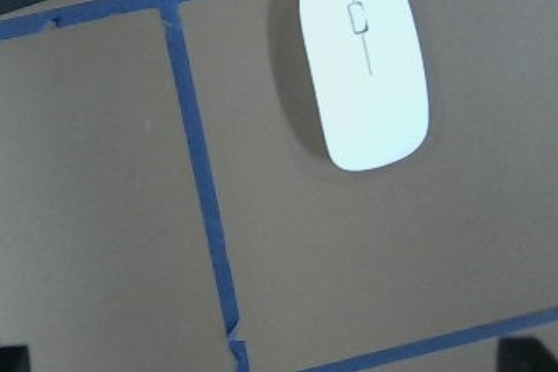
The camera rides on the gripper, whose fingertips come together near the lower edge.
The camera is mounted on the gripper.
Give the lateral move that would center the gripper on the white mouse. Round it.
The side-to-side move that centers the gripper on the white mouse is 7cm right.
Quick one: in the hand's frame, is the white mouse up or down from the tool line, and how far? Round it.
To line the gripper up with the white mouse in its own frame, it must move 6cm up.
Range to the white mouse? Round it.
The white mouse has a depth from the camera of 39cm.
